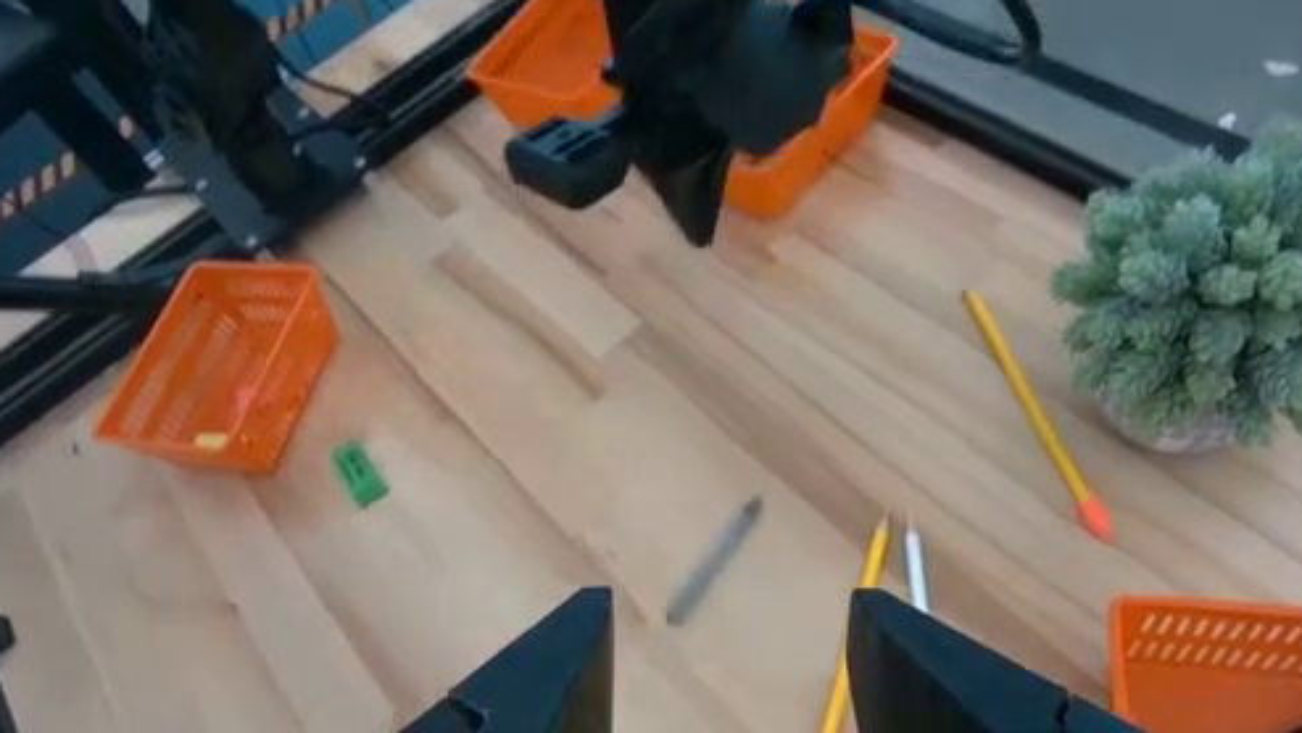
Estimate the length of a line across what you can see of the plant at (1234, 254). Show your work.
Real size ≈ 13.2 cm
Edge pixels: (1198, 154), (1300, 431)
Apparent size = √((1300 − 1198)² + (431 − 154)²) = 295 px
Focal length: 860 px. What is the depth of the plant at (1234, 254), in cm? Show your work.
Distance from the camera = focal length × real size / apparent size = 860 × 13.2 / 295 = 38.5 cm
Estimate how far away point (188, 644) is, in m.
0.534
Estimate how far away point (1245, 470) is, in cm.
44.5
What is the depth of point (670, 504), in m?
0.508
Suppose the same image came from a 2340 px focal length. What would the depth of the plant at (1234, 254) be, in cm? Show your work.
Distance from the camera = focal length × real size / apparent size = 2340 × 13.2 / 295 = 104.7 cm
